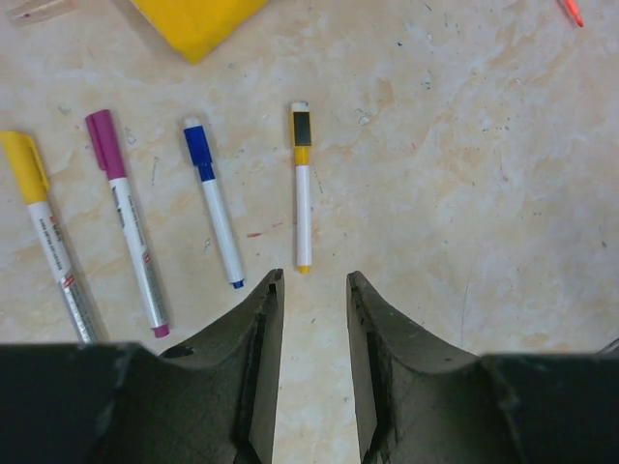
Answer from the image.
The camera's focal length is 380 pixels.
> How far are the tips of the gripper jaws from the blue-capped pen at [194, 130], in inches? Roughly is fine.
5 in.
> Is the yellow-capped pen at [302, 126] on the gripper's right or left side?
(A) left (B) right
(A) left
> how far in front of the tool tip is the yellow-capped pen at [302, 126], along the approach
[inches] Roughly is fine.
5 in.
